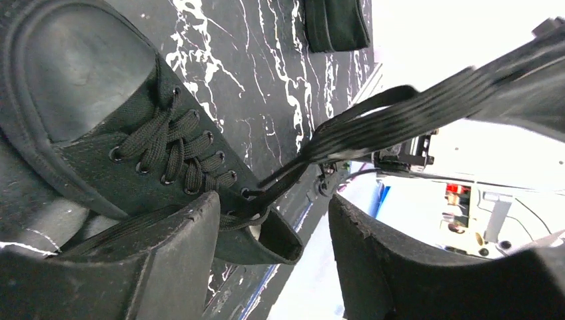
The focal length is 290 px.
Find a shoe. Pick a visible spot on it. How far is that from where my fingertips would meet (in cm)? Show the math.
Where the fingertips would meet: at (272, 197), depth ≈ 14.9 cm
Shoe: at (106, 125), depth ≈ 13.7 cm
Ahead = object depth - fingertip depth = 13.7 - 14.9 = -1.2 cm
Right of the fingertips ≈ -7.9 cm
Down from the fingertips ≈ -3.6 cm
Distance = sqrt(ahead^2 + right^2 + down^2) = sqrt((-1.2)^2 + (-7.9)^2 + (-3.6)^2) = 8.8 cm
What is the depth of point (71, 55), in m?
0.121
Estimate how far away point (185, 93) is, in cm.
17.0
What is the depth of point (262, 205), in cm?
17.1
